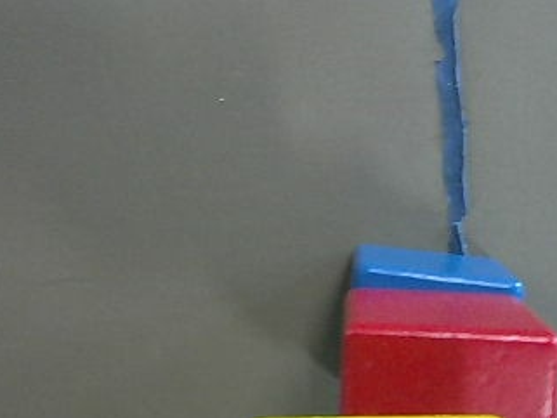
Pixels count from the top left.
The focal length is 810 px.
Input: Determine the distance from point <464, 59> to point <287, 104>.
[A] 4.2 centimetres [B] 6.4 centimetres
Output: B
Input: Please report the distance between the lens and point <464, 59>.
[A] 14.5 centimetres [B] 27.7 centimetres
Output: B
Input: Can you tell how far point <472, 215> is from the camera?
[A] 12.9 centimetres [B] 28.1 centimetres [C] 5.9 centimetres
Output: B
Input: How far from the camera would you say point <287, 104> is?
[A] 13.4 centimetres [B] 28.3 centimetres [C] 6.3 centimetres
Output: B
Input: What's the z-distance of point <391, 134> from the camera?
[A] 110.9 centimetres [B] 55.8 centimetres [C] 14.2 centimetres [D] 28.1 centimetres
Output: D
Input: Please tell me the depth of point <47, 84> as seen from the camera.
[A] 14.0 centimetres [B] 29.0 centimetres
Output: B
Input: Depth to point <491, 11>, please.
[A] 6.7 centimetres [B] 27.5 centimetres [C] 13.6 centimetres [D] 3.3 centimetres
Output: B
